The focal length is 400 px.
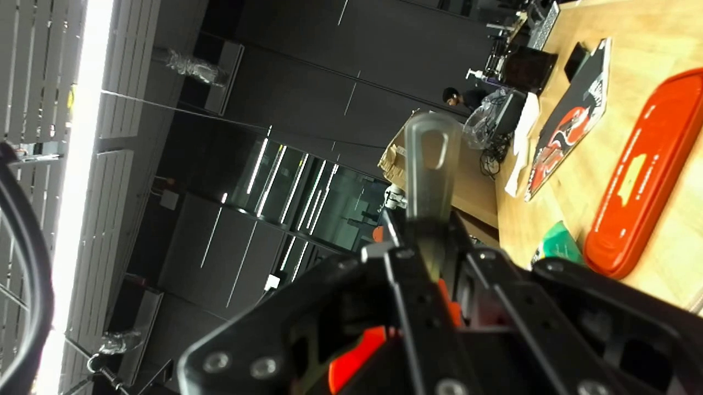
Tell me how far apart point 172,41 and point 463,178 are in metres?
4.40

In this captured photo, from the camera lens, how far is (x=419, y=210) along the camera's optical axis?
15.1 cm

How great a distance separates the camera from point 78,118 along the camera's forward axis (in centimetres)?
378.1

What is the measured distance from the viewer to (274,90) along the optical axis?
5.10 m

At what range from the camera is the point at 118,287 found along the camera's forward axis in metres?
5.41

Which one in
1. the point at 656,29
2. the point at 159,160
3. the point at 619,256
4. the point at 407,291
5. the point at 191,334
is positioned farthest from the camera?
the point at 191,334

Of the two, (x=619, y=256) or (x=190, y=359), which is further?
(x=619, y=256)

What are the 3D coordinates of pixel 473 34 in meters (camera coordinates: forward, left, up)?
(4.762, -1.427, 1.933)

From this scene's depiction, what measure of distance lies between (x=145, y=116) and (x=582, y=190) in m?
4.86

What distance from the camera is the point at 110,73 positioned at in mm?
3834

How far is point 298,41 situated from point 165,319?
4.15 metres

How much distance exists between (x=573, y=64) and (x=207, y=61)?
5032 millimetres

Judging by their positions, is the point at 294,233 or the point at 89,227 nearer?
the point at 89,227

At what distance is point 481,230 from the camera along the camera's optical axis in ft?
4.00

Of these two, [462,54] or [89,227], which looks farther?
[462,54]

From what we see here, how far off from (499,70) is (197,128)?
478.3 centimetres

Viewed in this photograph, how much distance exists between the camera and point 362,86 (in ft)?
16.27

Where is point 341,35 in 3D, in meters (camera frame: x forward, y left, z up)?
(4.942, 0.133, 1.992)

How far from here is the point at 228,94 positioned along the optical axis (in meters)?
5.17

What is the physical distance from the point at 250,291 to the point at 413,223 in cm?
557.6

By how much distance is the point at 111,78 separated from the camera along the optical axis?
3.87 m

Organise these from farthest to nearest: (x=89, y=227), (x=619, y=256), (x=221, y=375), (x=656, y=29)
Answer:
(x=89, y=227), (x=656, y=29), (x=619, y=256), (x=221, y=375)

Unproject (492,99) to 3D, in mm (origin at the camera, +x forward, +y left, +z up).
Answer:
(1493, -519, 366)
